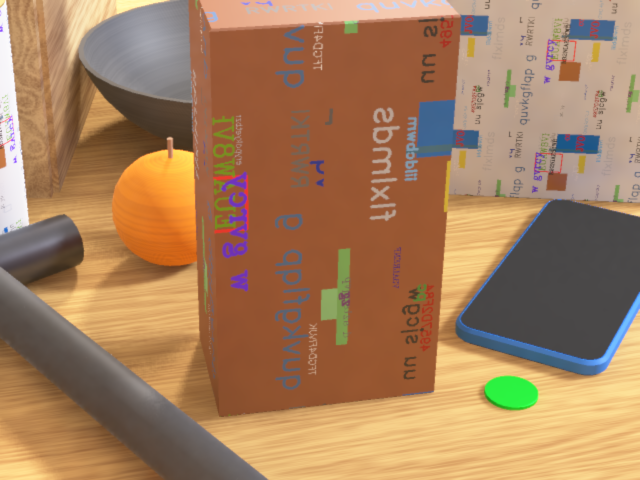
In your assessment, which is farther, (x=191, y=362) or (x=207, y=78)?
(x=191, y=362)

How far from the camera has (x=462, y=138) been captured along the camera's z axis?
711mm

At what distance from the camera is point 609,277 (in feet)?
2.09

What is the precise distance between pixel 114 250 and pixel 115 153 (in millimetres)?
116

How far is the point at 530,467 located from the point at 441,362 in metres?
0.08

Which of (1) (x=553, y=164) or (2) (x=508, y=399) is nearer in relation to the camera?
(2) (x=508, y=399)

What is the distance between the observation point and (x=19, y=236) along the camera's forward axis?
24.61 inches

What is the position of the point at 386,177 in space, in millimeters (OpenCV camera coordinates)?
(26, -24, 507)

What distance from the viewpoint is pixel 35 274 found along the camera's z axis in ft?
2.06

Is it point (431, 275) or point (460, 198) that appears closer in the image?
point (431, 275)

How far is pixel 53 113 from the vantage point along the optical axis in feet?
2.30

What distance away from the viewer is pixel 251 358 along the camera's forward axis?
0.54 meters

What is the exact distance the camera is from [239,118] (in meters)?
0.48

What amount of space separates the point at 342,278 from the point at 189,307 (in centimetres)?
12.1

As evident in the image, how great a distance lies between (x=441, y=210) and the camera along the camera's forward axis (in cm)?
52.0

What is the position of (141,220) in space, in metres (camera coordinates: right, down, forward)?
(-0.085, -0.009, 0.625)

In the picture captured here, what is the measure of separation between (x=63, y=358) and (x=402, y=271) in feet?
0.48
